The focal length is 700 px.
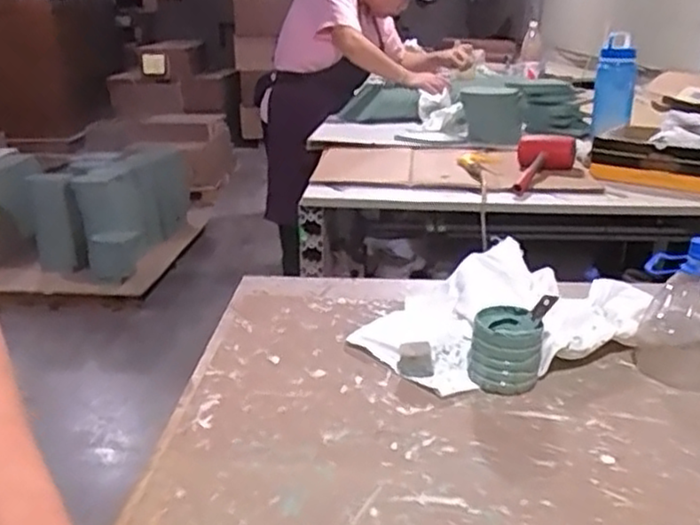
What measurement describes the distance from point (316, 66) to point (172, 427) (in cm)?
227.4

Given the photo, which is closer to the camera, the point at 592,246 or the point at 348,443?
the point at 348,443

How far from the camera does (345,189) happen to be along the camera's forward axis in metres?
1.566

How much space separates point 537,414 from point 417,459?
0.135 meters

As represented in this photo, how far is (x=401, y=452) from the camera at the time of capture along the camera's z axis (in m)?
0.570

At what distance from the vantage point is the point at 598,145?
166.0 cm

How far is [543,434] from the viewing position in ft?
1.960

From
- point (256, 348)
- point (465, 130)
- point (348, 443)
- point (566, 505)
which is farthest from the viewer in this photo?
point (465, 130)

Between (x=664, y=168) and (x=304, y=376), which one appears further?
(x=664, y=168)

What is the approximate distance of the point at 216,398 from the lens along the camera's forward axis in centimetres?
64.9

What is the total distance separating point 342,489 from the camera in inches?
20.74

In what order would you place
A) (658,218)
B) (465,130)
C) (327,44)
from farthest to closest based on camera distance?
(327,44) → (465,130) → (658,218)

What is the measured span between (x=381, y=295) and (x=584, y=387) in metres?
0.302

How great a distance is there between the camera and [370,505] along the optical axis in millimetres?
512

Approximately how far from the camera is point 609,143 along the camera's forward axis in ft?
5.345

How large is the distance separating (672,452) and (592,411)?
0.077m

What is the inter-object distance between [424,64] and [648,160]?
145.2cm

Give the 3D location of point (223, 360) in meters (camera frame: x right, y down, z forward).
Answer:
(-0.131, 0.101, 0.727)

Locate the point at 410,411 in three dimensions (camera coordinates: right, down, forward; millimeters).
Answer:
(55, 135, 632)

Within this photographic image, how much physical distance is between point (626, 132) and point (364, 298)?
1028 mm

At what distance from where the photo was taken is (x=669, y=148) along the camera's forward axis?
5.040ft

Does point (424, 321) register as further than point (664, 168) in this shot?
No

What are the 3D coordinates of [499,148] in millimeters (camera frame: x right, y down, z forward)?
(405, -308, 1884)
